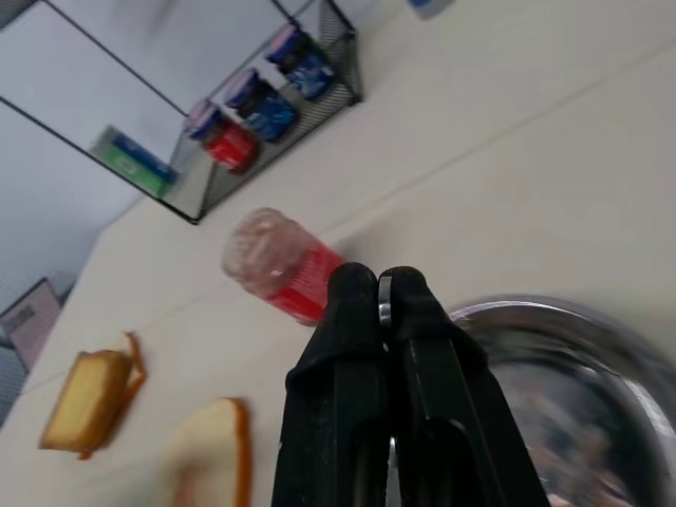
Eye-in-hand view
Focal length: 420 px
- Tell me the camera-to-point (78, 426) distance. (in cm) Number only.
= 42.9
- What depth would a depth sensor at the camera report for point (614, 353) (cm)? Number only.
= 15.3
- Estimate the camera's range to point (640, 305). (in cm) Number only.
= 17.5
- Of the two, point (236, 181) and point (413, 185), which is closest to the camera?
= point (413, 185)
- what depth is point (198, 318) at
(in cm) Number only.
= 43.7
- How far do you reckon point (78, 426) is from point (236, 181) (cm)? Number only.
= 33.7
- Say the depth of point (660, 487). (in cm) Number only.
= 13.2
